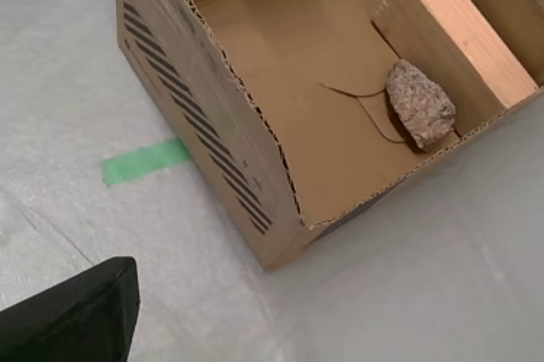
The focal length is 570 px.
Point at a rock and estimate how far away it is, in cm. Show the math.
Pixel: (422, 104)
Edge pixels: (395, 65), (443, 137)
Size in the image = sqrt((443 - 395)^2 + (137 - 65)^2) = 87 px
Actual size: about 6.9 cm
Distance = focal length * actual size / size in the image = 570 * 6.9 / 87 = 45.2 cm
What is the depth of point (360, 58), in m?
0.461
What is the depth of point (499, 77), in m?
0.411
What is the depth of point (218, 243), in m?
0.386
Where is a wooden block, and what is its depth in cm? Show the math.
Pixel: (433, 25)
Edge pixels: (421, 70), (485, 20)
Size in the image = sqrt((485 - 421)^2 + (70 - 20)^2) = 81 px
Actual size: about 5.9 cm
Distance = focal length * actual size / size in the image = 570 * 5.9 / 81 = 41.5 cm
